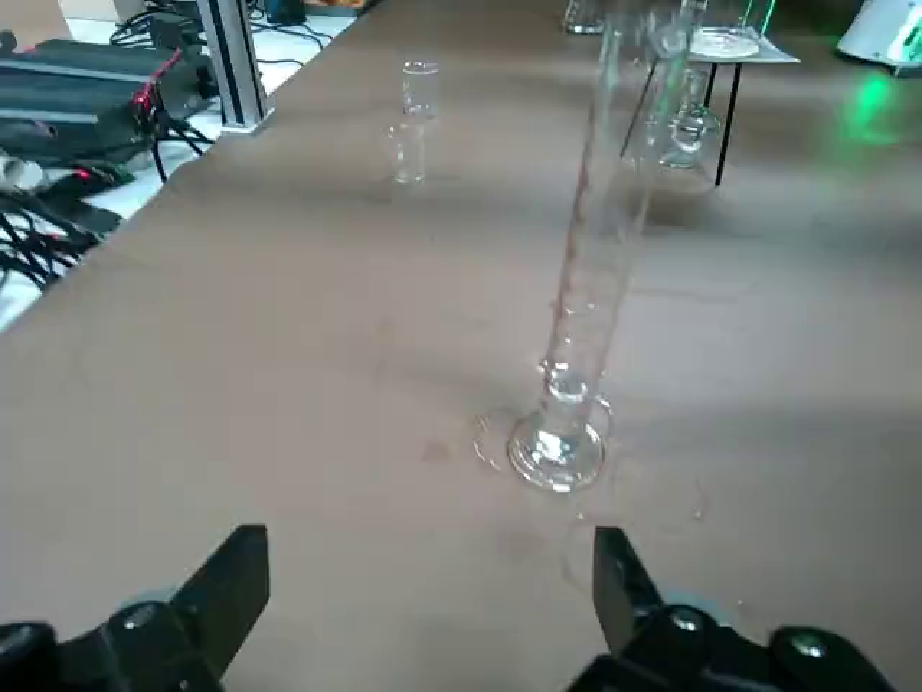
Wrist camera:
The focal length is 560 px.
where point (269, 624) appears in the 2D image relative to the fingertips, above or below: below
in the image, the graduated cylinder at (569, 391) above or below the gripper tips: above
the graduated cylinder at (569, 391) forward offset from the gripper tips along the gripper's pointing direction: 14.5 centimetres
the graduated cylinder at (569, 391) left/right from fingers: 6.2 centimetres right
